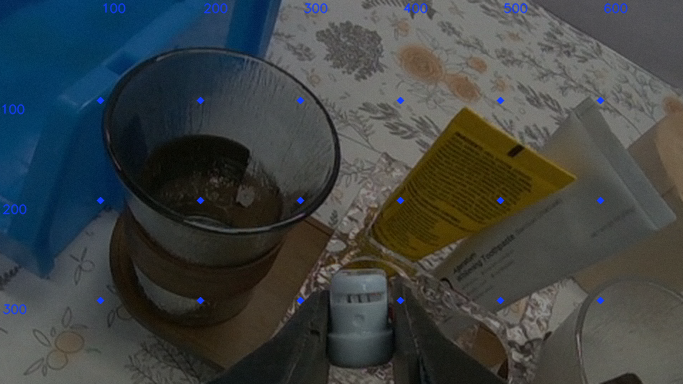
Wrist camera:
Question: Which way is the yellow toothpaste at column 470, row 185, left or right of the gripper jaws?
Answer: right

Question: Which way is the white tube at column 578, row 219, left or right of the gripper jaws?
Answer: right

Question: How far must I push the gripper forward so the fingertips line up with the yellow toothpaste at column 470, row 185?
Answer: 0.060 metres

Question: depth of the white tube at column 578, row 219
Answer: 0.194 metres

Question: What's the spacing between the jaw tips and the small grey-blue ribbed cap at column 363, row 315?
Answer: 0.020 metres

